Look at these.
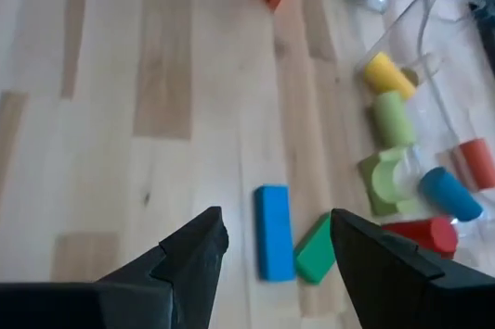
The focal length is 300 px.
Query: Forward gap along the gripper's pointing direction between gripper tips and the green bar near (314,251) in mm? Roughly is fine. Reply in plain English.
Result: Something like 110 millimetres.
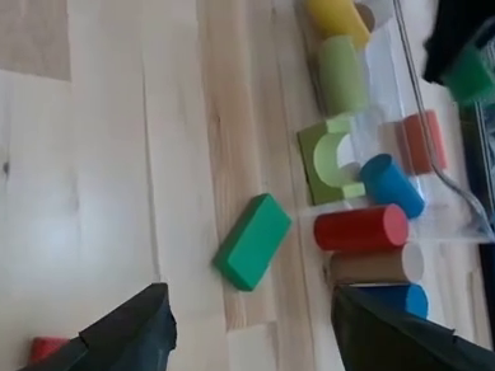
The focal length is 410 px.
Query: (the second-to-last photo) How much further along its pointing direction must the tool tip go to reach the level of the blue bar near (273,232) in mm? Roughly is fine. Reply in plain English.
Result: Roughly 109 millimetres.
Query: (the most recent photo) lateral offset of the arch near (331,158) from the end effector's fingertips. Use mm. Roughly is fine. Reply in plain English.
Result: 76 millimetres to the right.
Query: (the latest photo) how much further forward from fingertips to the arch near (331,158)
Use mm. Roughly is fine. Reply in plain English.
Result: 228 millimetres from the fingertips.
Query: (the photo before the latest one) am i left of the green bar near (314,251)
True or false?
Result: True
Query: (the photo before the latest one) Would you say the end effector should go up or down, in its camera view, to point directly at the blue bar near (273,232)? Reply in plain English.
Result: Needs to go down.
